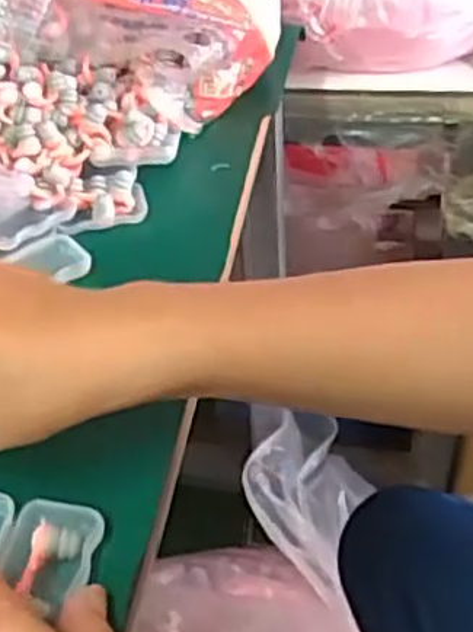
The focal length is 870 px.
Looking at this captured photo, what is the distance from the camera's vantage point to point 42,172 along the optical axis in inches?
20.04

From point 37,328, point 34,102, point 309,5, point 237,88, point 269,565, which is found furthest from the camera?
point 269,565

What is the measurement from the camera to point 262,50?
23.25 inches

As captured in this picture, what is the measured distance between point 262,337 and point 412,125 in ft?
1.625

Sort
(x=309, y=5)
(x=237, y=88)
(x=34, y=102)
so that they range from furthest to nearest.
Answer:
(x=309, y=5) → (x=237, y=88) → (x=34, y=102)

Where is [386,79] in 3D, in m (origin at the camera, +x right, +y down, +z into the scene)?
(0.133, -0.209, 0.761)

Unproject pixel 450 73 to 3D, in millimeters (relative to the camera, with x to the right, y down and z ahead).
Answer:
(188, -213, 760)

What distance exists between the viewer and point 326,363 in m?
0.347

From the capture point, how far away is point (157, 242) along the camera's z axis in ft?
1.708

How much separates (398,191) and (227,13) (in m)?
0.343

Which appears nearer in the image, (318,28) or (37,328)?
(37,328)

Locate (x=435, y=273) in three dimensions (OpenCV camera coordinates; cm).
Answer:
(8.1, -1.9, 36.6)

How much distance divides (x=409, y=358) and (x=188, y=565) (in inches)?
26.21

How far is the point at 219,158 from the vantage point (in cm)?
56.0

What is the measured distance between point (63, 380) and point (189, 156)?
256 millimetres

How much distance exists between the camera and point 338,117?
78.7 cm

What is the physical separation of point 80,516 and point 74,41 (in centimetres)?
33.3

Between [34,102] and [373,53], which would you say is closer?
[34,102]

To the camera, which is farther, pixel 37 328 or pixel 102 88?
pixel 102 88

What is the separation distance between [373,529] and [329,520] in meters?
0.358

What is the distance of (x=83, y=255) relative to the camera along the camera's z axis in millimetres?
481

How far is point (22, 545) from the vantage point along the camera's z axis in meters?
0.357

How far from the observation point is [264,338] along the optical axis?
1.110 feet
